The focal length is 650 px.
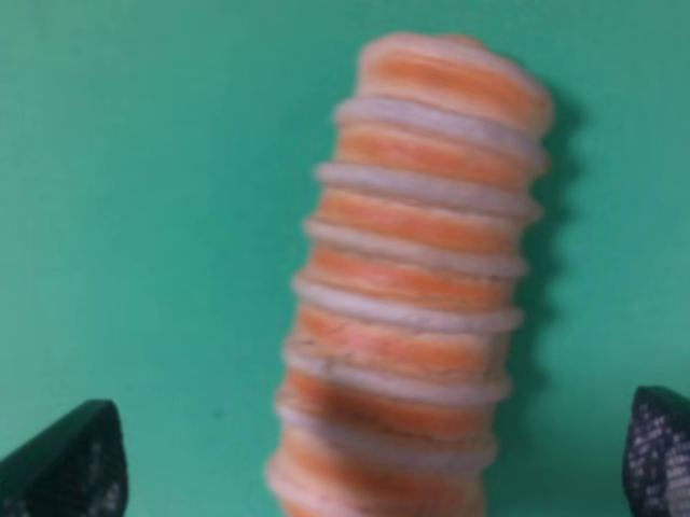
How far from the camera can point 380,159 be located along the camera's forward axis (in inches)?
6.85

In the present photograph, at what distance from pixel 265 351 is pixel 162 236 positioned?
5.2 cm

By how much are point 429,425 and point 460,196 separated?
0.194 feet

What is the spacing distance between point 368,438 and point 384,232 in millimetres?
54

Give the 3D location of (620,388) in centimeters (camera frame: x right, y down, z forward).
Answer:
(8.6, 4.1, 20.8)

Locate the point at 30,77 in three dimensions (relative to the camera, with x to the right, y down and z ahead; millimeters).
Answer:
(-107, -62, 225)

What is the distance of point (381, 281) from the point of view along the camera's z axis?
0.171 metres

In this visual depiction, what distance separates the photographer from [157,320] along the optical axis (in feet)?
0.730

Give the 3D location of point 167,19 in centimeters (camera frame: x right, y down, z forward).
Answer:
(-6.0, -8.0, 22.0)

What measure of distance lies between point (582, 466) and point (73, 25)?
221 mm

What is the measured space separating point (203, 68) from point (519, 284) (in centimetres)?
12.6

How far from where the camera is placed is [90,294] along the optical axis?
224 mm

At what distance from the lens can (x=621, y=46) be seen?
0.676 ft

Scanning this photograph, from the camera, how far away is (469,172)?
0.548ft

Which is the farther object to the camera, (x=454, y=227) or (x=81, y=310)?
(x=81, y=310)

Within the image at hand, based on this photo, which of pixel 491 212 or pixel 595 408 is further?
pixel 595 408

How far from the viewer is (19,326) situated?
227 mm

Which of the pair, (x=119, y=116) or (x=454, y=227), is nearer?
(x=454, y=227)

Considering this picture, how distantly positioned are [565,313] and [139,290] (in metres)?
0.140

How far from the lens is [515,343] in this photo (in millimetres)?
211

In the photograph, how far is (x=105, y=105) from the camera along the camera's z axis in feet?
0.731
